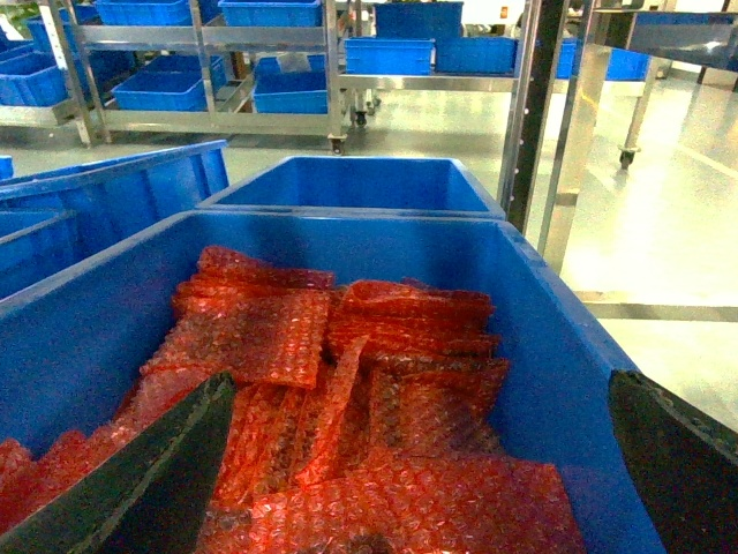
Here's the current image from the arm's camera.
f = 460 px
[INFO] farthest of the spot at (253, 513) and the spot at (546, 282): the spot at (546, 282)
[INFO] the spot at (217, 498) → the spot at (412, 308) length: 0.22m
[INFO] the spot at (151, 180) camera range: 0.69m
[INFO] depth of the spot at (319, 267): 0.50m
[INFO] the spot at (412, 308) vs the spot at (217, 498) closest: the spot at (217, 498)
